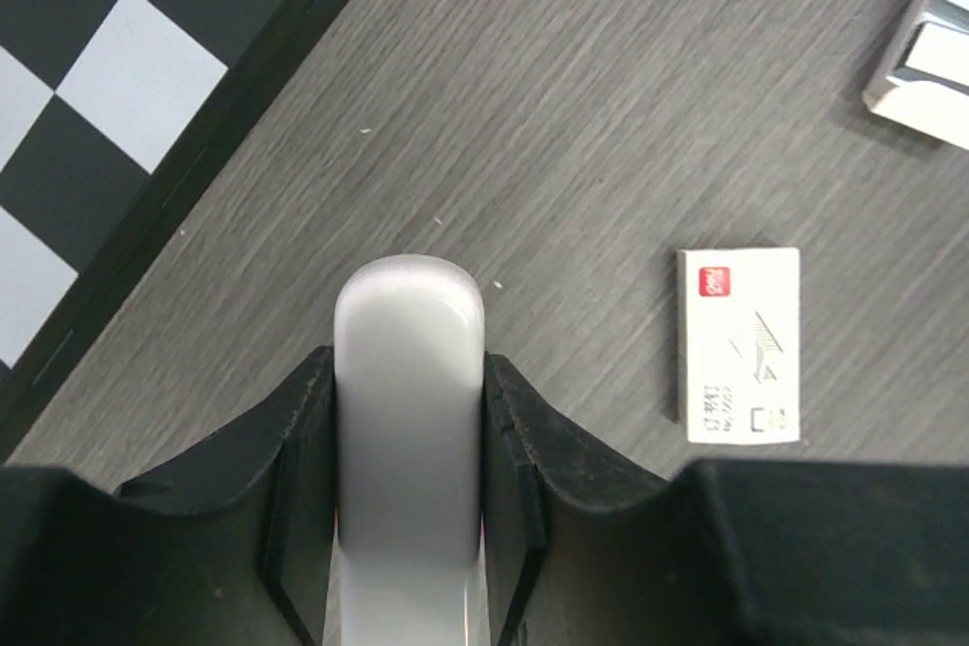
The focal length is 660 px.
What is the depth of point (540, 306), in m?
0.203
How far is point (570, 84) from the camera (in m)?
0.196
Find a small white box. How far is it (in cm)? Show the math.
Location: (740, 283)
Edges: (738, 249), (740, 443)
Size in the image = sqrt((740 - 738)**2 + (443 - 249)**2) = 194 px
Real size ~ 5.4 cm
Depth = focal length * real size / size in the image = 660 * 5.4 / 194 = 18.4 cm
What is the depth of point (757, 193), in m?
0.193
